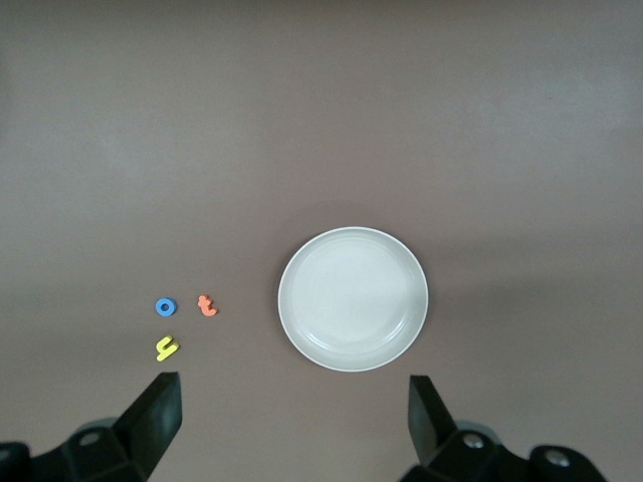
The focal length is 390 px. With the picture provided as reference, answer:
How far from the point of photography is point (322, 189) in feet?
1.677

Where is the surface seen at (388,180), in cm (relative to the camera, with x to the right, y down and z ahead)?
(8.4, -8.2, 51.1)

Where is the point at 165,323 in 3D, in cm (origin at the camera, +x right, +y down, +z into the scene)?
(-21.9, 11.2, 53.4)

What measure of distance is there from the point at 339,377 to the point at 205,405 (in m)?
0.195

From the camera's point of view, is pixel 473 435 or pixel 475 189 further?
pixel 475 189

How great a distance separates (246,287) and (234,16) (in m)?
0.345

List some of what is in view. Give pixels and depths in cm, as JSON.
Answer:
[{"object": "empty beige plate", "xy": [353, 298], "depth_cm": 53.1}]

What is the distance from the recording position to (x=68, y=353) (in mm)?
538

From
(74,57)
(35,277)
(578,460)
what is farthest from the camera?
(35,277)

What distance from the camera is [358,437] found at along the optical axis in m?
0.564

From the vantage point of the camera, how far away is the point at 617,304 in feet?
1.773

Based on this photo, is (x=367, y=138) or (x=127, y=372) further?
(x=127, y=372)

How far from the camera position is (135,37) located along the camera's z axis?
1.571 feet

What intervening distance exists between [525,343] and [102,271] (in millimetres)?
594

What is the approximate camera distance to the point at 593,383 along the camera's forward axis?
557mm

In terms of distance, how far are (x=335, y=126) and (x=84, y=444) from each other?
17.82 inches

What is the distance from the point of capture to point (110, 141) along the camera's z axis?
49.7 cm

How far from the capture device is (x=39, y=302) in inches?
20.73
